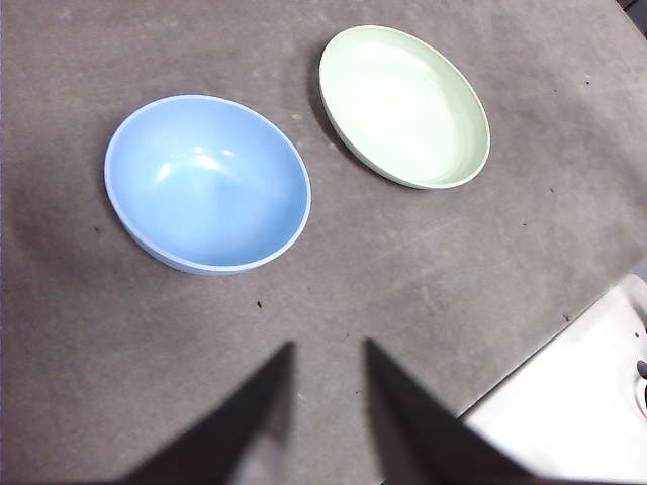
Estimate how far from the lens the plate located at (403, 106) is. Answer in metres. 0.494 m, roughly.
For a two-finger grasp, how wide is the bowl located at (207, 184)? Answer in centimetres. 13.6 cm
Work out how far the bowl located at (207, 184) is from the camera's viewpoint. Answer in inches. Approximately 13.9 in.
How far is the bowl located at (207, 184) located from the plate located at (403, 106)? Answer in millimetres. The distance is about 245 mm.
